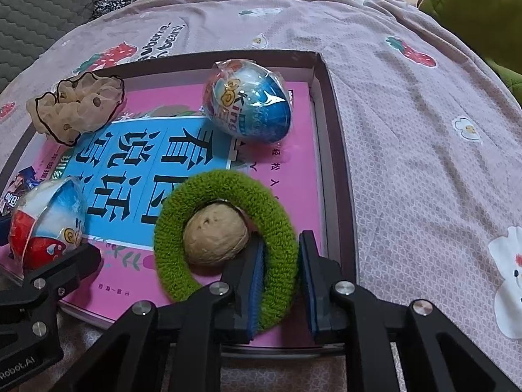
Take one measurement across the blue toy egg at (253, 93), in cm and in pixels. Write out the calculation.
Actual size: about 4.8 cm
Edge pixels: (233, 136), (265, 68)
Size in pixels = sqrt((265 - 233)^2 + (136 - 68)^2) = 75 px
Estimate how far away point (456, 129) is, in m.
0.19
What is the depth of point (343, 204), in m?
0.13
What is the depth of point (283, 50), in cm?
21.3
